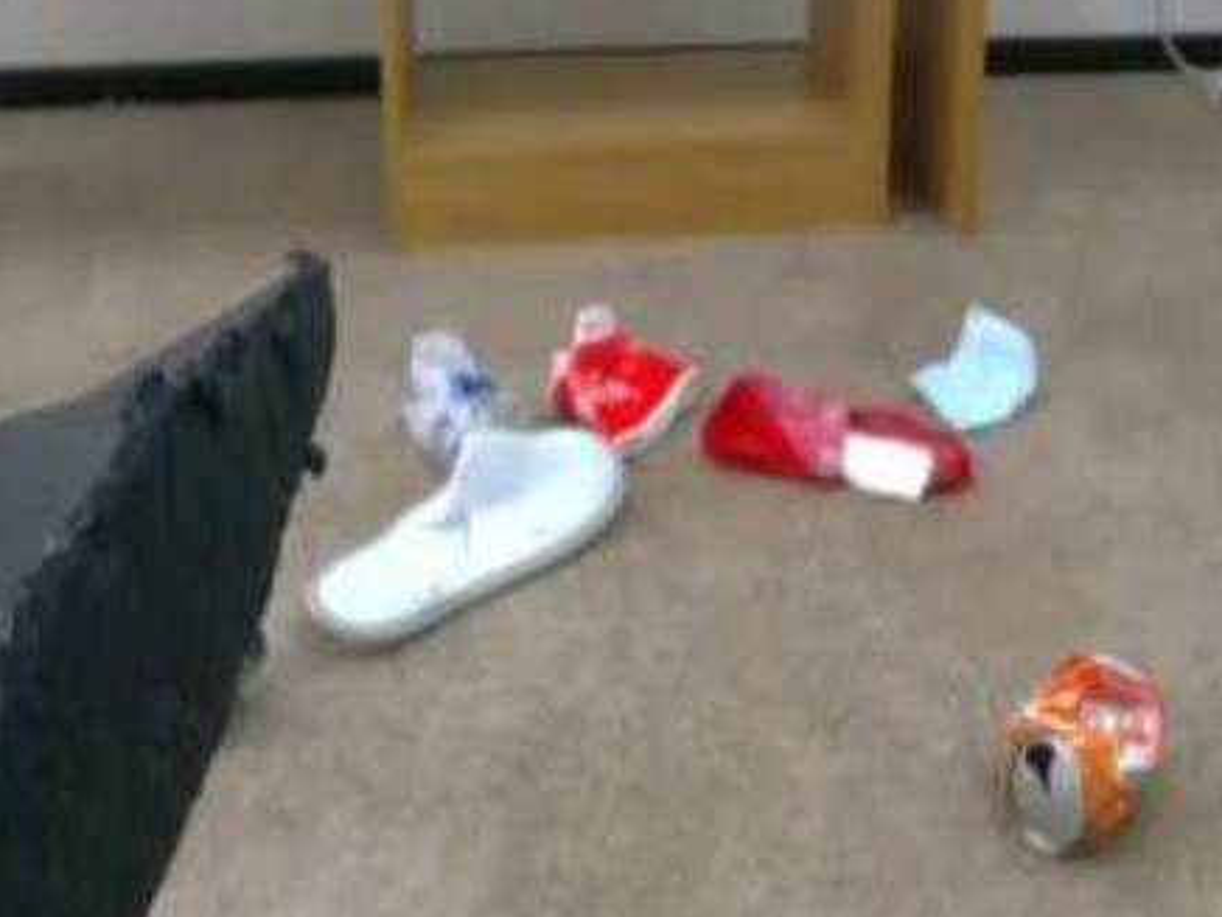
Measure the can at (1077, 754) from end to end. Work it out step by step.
True size: about 8.2 cm
Edges: (1010, 721), (1146, 789)
Size in the image = sqrt((1146 - 1010)^2 + (789 - 721)^2) = 152 px
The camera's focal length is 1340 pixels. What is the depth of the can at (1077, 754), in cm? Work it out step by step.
Depth = focal length * true size / size in the image = 1340 * 8.2 / 152 = 72.3 cm
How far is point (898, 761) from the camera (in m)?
0.825
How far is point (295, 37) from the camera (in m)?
2.001
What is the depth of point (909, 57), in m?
1.700
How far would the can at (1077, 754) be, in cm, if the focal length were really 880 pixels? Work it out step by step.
Depth = focal length * true size / size in the image = 880 * 8.2 / 152 = 47.5 cm
